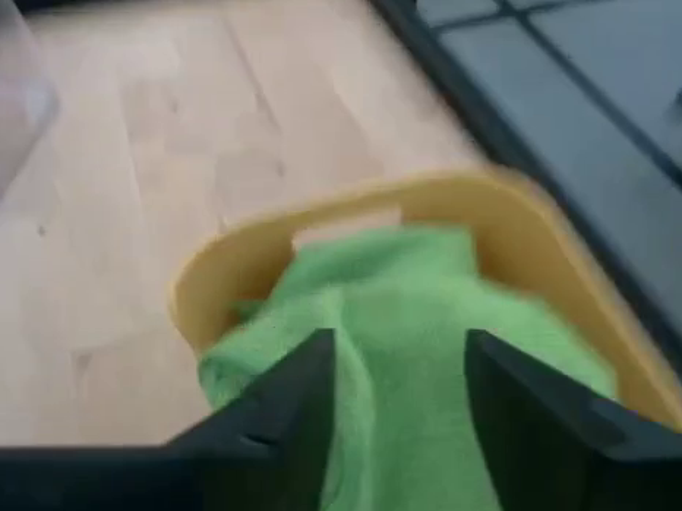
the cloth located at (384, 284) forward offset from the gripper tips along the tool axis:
1.6 in
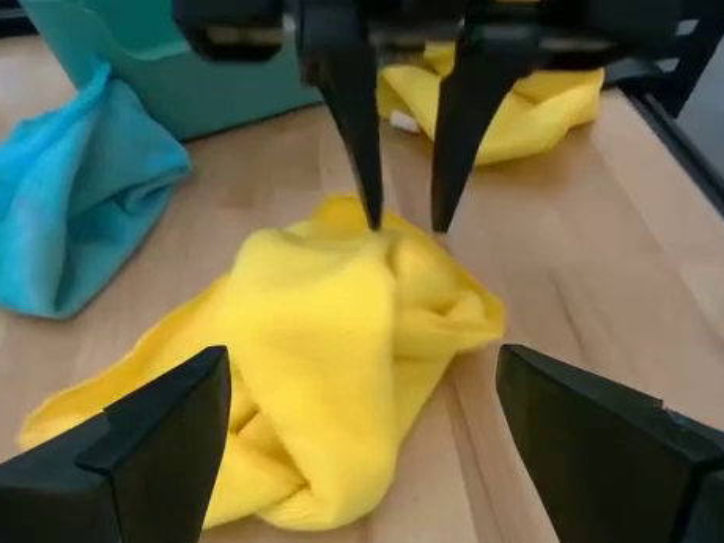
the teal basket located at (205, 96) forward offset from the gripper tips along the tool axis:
11.5 in
